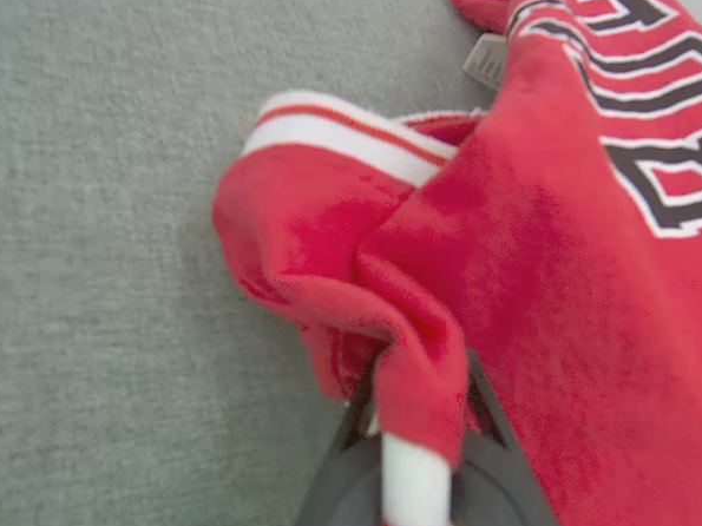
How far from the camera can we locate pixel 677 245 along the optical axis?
0.114 meters

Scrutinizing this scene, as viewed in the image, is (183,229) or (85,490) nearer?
(85,490)

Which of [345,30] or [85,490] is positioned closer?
[85,490]

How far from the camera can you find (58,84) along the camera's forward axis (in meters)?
0.140

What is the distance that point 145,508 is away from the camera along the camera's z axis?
9.9cm

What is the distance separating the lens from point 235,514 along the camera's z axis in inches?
4.08

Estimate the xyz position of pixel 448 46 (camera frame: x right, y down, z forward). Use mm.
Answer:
(36, -79, 212)

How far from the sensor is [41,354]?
0.106m

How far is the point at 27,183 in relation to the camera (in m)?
0.123

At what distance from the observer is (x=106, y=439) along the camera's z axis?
10.2 cm

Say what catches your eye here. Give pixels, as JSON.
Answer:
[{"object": "jersey", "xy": [656, 278]}]

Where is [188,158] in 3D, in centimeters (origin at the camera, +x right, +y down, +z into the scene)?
(-3.8, -2.4, 14.2)

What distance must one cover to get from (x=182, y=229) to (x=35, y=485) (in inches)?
2.24

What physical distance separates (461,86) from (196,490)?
155 millimetres

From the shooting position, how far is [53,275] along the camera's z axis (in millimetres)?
114

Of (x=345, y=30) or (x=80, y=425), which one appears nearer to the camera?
(x=80, y=425)
